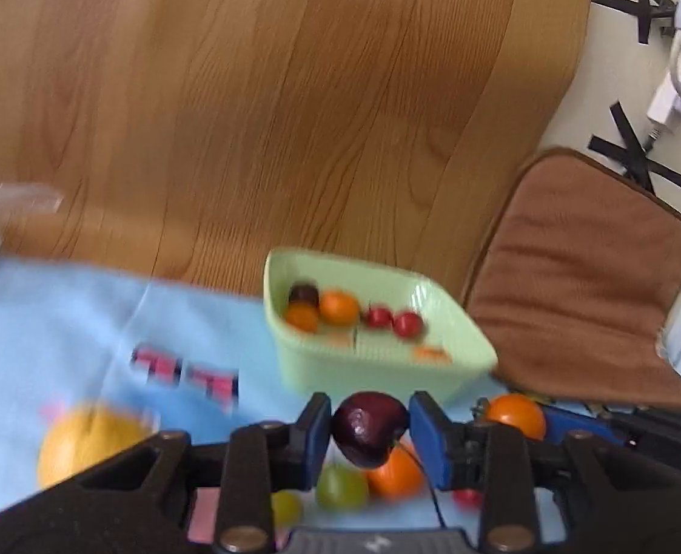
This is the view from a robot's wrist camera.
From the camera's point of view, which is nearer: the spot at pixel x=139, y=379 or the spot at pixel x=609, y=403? spot at pixel x=139, y=379
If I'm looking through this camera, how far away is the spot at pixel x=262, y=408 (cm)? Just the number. 28.1
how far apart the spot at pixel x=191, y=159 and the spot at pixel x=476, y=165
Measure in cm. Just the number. 28.1
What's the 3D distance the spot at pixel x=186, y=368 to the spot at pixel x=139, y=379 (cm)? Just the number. 3.6
